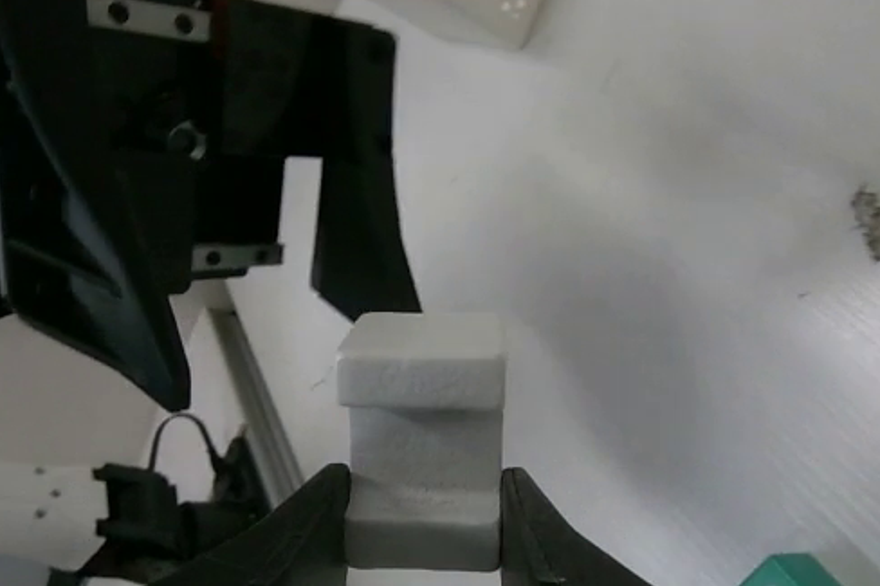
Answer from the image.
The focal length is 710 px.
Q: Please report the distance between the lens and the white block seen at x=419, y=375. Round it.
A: 12 cm.
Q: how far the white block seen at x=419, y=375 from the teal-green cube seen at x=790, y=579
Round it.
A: 19 cm.
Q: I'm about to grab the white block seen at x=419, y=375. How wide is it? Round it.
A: 3 cm.
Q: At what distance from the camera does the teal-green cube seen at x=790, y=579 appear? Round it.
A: 25 cm.
